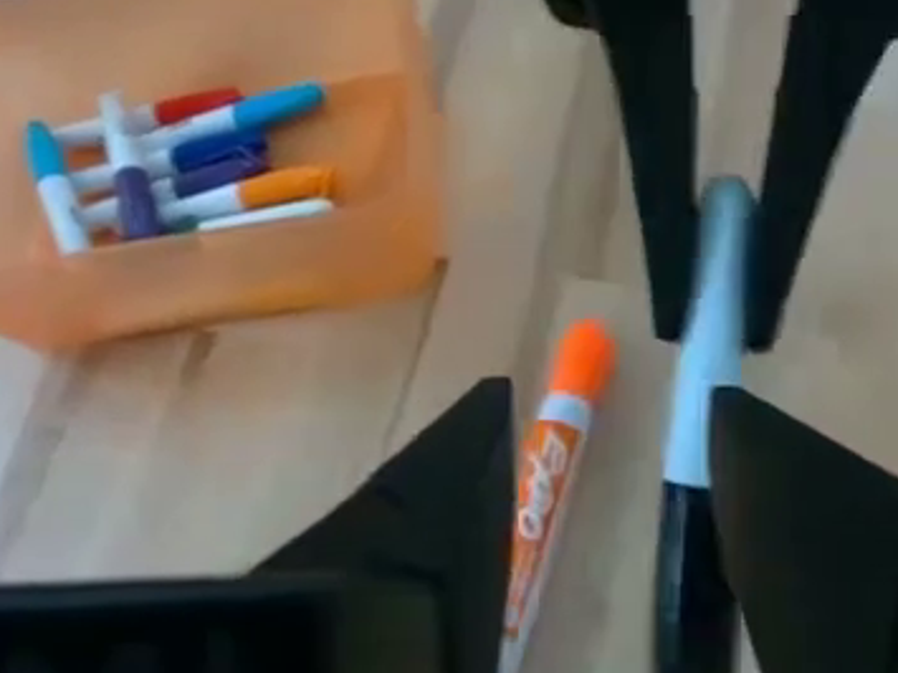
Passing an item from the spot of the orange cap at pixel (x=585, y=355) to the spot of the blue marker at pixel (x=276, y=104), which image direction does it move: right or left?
left
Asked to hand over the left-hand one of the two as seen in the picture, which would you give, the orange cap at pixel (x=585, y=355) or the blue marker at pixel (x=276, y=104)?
the blue marker
